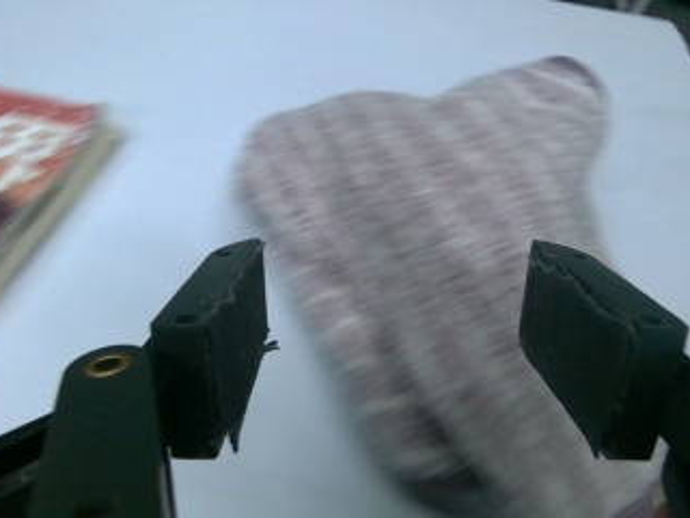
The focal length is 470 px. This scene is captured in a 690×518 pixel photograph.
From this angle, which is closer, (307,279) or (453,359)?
(453,359)

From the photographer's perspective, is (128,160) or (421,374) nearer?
(421,374)

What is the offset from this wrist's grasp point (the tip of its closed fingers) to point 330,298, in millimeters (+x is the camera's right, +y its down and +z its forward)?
(-17, 7, 51)

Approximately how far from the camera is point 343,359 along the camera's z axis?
156 mm

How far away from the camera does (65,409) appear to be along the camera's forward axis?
0.058m

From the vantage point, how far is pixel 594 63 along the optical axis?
273mm

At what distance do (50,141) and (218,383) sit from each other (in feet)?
0.573

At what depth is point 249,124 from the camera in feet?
0.748

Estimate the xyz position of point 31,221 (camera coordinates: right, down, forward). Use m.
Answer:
(-0.119, -0.014, 0.179)

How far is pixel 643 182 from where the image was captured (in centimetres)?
22.1

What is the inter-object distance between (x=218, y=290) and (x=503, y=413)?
9.3 centimetres

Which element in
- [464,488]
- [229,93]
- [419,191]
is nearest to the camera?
[464,488]

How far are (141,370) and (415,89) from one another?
0.224 m

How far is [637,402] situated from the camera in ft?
0.223

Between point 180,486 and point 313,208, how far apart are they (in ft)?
0.328

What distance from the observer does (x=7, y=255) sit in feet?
0.568

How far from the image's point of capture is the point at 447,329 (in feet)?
0.472

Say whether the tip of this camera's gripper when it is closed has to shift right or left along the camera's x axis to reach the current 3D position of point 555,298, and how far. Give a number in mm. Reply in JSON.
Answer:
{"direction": "right", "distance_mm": 27}

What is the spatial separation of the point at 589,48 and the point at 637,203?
0.407ft

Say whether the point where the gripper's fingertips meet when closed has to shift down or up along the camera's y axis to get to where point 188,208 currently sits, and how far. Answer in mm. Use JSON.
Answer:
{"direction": "up", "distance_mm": 28}

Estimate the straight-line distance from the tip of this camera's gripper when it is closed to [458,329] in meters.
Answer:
0.039

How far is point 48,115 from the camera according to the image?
20.5 centimetres

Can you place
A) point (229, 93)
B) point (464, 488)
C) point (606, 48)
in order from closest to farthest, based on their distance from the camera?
point (464, 488) → point (229, 93) → point (606, 48)

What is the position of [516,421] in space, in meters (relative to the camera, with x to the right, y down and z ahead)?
(0.048, 0.045, 0.128)

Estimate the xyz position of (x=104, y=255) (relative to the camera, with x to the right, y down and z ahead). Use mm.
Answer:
(-93, -1, 183)

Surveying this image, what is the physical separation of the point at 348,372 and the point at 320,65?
17.5 cm

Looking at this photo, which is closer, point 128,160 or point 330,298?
point 330,298
